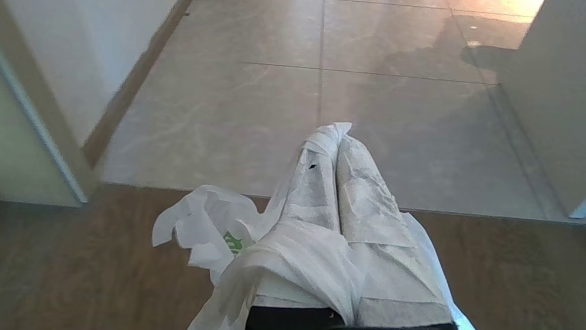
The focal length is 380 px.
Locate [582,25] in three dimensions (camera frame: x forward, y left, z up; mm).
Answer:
(1001, -773, 372)

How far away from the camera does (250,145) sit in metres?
1.111

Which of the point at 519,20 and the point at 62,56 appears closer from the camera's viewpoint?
the point at 62,56

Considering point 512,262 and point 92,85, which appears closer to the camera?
point 512,262

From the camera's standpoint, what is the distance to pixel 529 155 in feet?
3.778

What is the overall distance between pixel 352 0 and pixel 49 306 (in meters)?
1.692

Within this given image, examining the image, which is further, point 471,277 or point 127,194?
point 127,194

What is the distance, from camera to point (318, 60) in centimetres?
144.6

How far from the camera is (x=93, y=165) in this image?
3.361ft

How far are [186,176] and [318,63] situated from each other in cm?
69.0

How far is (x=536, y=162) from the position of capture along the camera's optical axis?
1.133 meters

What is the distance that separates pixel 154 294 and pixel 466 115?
42.58 inches

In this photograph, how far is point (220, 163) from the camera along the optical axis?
3.473 ft

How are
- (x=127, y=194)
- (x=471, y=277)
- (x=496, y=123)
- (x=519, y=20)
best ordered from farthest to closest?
(x=519, y=20) > (x=496, y=123) > (x=127, y=194) > (x=471, y=277)

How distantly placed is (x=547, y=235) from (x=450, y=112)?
49.0cm

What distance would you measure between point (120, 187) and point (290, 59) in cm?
77.5

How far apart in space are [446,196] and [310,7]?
3.716 feet

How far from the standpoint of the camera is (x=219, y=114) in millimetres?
1197

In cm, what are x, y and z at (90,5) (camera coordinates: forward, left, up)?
(96.9, 51.9, 40.8)

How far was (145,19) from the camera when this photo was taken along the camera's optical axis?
1.294m

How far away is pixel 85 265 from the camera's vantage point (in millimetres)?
836

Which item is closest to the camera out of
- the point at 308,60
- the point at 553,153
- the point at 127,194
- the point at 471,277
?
the point at 471,277

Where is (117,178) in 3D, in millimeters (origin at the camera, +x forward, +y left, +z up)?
(1004, 462, -36)
